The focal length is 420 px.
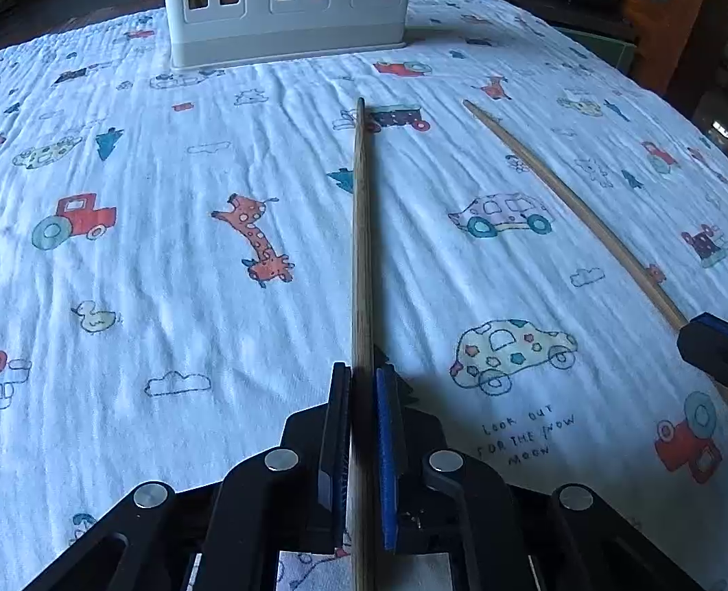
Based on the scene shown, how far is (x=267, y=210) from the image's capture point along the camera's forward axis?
0.17 metres

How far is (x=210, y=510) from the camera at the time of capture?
6.7 cm

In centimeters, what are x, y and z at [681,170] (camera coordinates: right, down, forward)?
(24.5, -9.2, 24.8)

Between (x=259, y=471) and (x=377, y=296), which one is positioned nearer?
(x=259, y=471)

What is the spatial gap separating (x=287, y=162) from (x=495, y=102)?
0.15m

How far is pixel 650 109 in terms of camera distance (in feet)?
1.02

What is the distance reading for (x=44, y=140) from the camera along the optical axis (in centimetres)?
19.7

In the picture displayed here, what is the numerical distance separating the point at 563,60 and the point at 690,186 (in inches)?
8.43

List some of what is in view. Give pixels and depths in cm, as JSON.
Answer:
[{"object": "pale chopstick", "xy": [565, 201], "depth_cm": 19.7}, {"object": "patterned cloth", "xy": [85, 273], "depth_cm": 14.3}, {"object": "dark brown chopstick", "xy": [361, 240], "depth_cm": 16.3}]

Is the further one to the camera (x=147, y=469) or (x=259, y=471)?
(x=147, y=469)

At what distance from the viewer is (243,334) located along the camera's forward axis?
0.451ft

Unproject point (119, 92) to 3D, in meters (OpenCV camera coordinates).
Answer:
(-0.171, -0.139, 0.235)

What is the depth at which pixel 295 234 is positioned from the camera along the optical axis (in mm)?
166

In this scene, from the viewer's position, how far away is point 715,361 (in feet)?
0.40

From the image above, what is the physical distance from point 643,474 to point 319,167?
0.618 feet

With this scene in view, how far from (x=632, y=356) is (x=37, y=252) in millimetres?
256

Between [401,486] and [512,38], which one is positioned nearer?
[401,486]

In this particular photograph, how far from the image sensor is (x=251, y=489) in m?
0.07
